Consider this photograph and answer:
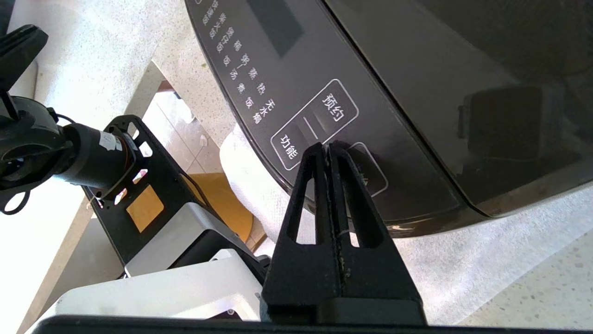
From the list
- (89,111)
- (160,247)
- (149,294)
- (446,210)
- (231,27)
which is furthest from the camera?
(89,111)

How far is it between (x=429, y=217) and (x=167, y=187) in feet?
1.352

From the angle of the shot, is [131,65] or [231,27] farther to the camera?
[131,65]

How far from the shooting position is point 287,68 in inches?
5.45

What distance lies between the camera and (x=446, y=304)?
27.9 cm

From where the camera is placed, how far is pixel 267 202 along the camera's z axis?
0.371m

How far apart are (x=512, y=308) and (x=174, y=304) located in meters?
0.287

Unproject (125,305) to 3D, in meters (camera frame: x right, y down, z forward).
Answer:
(-0.117, 0.096, 0.203)

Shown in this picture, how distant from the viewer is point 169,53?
0.487 meters

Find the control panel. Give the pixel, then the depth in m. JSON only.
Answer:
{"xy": [296, 93], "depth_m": 0.136}

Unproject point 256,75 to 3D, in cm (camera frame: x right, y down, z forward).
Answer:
(-2.0, -4.5, 15.1)

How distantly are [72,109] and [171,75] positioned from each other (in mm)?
349

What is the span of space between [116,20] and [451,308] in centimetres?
70.2

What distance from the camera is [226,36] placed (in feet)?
0.541

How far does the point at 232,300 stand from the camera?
0.325 metres

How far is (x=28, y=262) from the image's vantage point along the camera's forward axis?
2.403ft

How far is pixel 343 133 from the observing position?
0.398ft

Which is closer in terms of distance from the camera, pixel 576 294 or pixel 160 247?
pixel 576 294
